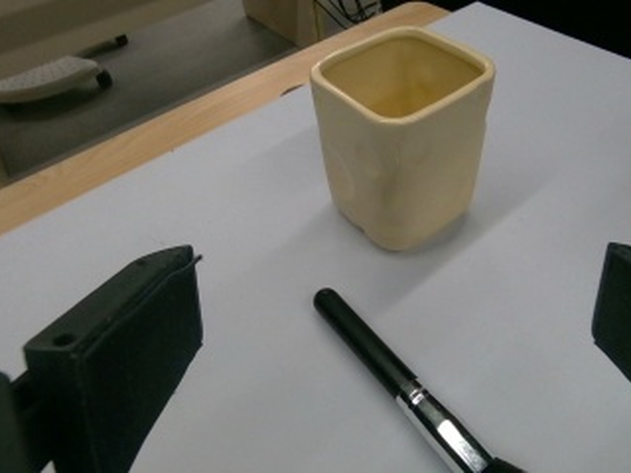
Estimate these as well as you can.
### Estimate depth: the cream square cup located at (405, 138). Report lengths in cm.
From the lens, the cream square cup located at (405, 138) is about 20.2 cm away.

### Looking at this photo, what's the depth of the surface at (152, 52) (cm)?
In this image, the depth of the surface at (152, 52) is roughly 179.5 cm.

### How much distance separates the camera from the surface at (174, 347) (cm)?
Looking through the camera, the surface at (174, 347) is about 8.5 cm away.

### depth from camera for the handle located at (365, 345)
Report lengths in cm.
Looking through the camera, the handle located at (365, 345) is about 22.9 cm away.

### distance from the handle located at (365, 345) to the cream square cup located at (405, 138) (cm)?
The straight-line distance between the handle located at (365, 345) and the cream square cup located at (405, 138) is 11.0 cm.

### depth of the surface at (511, 269)
Report lengths in cm.
Along the camera's viewing axis, the surface at (511, 269) is 26.1 cm out.

### Along the optical axis, what's the offset from the surface at (562, 345) to the surface at (555, 253) (cm)?
Taking the surface at (562, 345) as the reference, the surface at (555, 253) is farther away by 3.8 cm.

### Which is further into the scene, the surface at (38, 207) or the surface at (280, 432)?
Looking at the surface at (38, 207) and the surface at (280, 432), the one further back is the surface at (38, 207).

